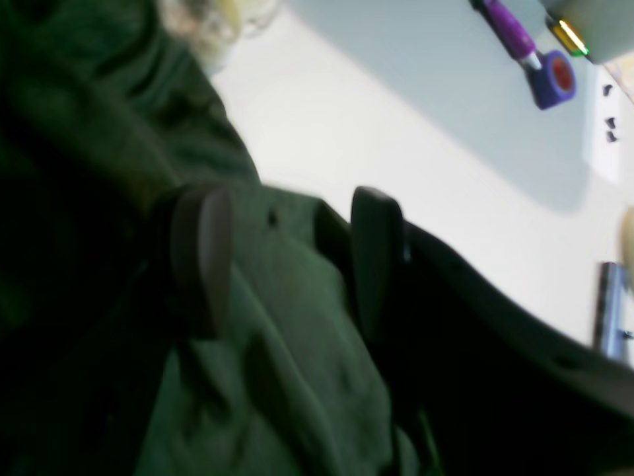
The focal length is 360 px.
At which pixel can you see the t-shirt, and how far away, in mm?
(65, 132), 135 mm

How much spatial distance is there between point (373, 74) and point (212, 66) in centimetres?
12.2

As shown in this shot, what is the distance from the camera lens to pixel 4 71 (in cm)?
12.9

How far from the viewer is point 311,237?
0.670ft

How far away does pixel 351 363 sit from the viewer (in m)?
0.202

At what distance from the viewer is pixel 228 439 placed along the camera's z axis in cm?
16.8

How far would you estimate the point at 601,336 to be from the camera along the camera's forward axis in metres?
0.361

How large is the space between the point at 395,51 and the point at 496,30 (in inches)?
5.17

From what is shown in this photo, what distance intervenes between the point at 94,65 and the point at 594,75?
50.7cm

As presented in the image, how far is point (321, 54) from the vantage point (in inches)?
9.47

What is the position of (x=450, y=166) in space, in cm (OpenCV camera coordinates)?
(10.4, -5.6, 29.2)

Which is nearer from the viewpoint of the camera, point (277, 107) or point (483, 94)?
point (277, 107)

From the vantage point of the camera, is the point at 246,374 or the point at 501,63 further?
the point at 501,63

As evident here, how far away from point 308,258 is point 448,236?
0.436ft

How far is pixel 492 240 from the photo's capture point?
306 mm

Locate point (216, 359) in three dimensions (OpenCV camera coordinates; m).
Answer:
(-0.046, 0.056, 0.164)

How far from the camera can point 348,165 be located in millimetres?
242

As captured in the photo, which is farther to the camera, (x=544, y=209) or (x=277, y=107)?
(x=544, y=209)
